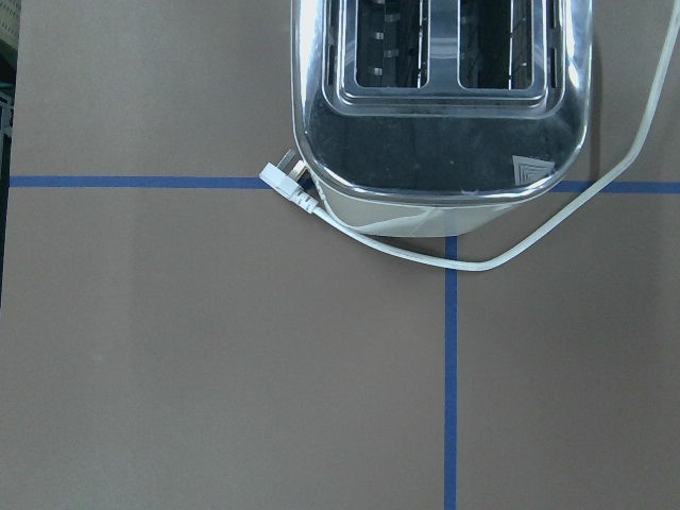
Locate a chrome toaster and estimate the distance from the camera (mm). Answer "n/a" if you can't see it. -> x=436, y=105, 248 mm
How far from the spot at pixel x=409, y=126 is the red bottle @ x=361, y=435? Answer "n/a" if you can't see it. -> n/a
